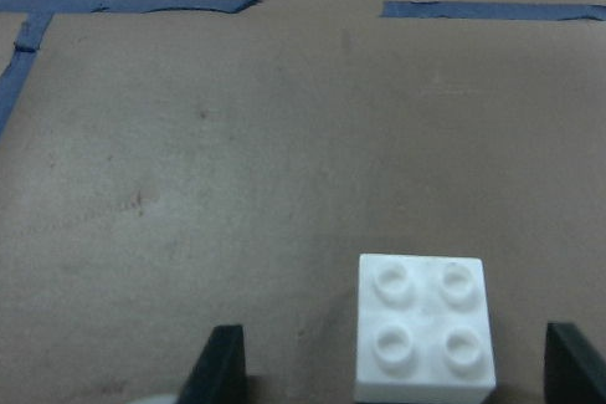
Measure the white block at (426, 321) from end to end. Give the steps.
Real size ≈ 3.3 cm
Edge pixels: (424, 403), (429, 258)
Apparent size = sqrt((429 - 424)^2 + (403 - 258)^2) = 145 px
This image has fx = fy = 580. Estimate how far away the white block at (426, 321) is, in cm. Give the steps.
Distance = focal length * real size / apparent size = 580 * 3.3 / 145 = 13.2 cm
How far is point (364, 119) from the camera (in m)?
0.202
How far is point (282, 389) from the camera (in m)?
0.147
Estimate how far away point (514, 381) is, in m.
0.151
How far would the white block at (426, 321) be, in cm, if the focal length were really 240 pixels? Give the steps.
Distance = focal length * real size / apparent size = 240 * 3.3 / 145 = 5.5 cm
